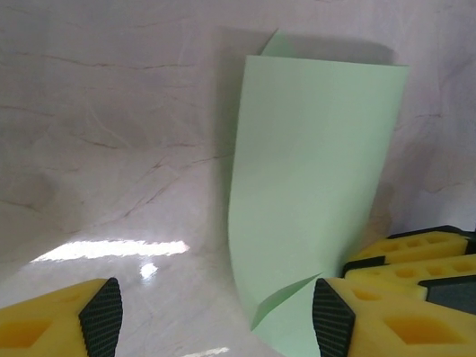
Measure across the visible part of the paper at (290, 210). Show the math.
Actual size ≈ 12.9 cm
Endpoints: (258, 335), (328, 62)
Apparent size = √((328 - 258)² + (335 - 62)²) = 282 px
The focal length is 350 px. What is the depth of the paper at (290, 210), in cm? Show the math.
Depth = focal length · actual size / apparent size = 350 · 12.9 / 282 = 16.0 cm
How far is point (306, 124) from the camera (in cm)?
14.5
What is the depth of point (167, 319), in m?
0.137
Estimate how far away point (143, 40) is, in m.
0.103
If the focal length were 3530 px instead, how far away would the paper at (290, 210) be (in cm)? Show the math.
Depth = focal length · actual size / apparent size = 3530 · 12.9 / 282 = 161.5 cm
